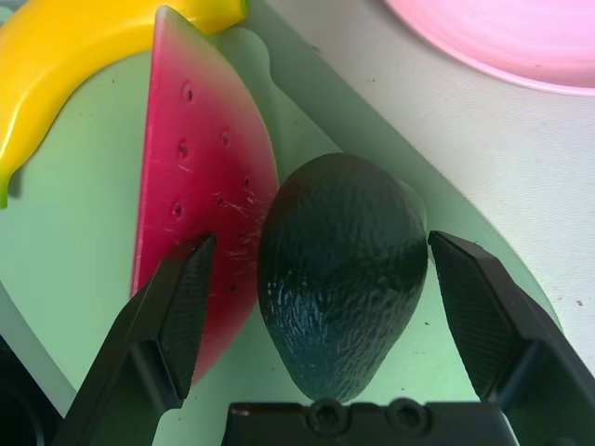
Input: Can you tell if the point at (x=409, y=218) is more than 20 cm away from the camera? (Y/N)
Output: N.
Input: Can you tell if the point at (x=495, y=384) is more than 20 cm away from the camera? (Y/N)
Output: N.
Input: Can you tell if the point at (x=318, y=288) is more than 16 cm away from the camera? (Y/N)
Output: N.
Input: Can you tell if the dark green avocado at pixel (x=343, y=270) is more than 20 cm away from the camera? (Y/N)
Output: N.
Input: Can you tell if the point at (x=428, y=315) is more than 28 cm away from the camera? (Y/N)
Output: N.
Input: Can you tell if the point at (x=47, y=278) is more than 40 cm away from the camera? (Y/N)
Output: N.
